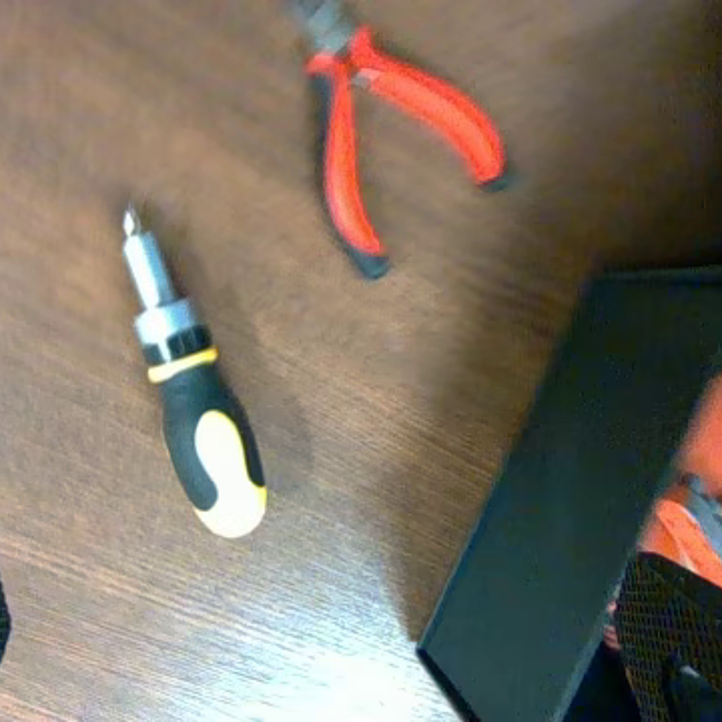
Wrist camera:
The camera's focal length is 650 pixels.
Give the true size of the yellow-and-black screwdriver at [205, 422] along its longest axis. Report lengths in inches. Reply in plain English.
In real life, the yellow-and-black screwdriver at [205, 422] is about 4.9 in long.
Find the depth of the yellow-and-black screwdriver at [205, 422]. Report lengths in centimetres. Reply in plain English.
The yellow-and-black screwdriver at [205, 422] lies at roughly 22.0 cm from the camera.
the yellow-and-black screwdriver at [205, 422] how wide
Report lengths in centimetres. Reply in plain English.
For the yellow-and-black screwdriver at [205, 422], the width is 2.3 cm.
